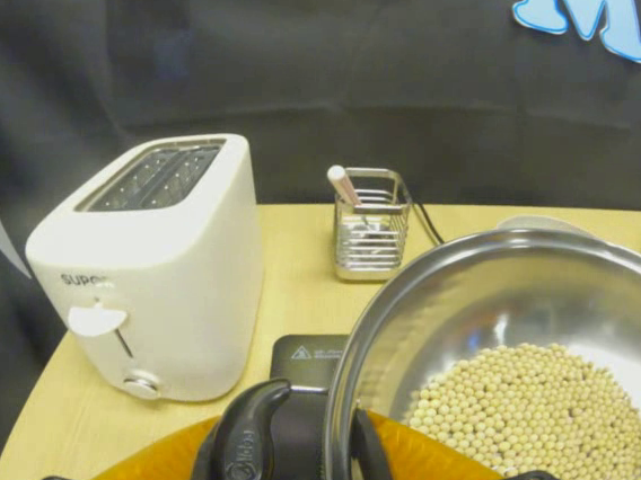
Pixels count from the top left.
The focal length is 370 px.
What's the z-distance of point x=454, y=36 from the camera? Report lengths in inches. 17 inches or so.
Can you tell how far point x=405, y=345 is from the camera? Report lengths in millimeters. About 190 millimeters from the camera.
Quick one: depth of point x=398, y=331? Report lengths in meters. Roughly 0.18 meters.
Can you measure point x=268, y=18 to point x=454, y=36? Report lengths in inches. They're about 11 inches apart.
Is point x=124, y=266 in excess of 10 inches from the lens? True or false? False
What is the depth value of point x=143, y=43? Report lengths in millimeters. Around 403 millimeters.
